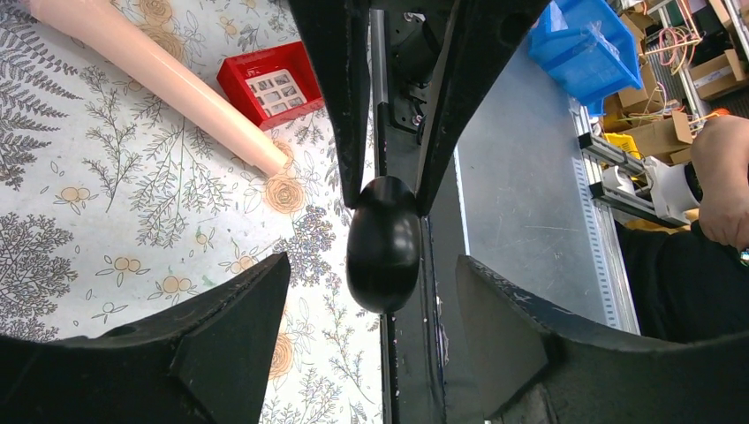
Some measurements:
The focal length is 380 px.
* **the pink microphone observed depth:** 27.6 cm
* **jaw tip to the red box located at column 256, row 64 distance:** 30.5 cm
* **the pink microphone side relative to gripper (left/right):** Left
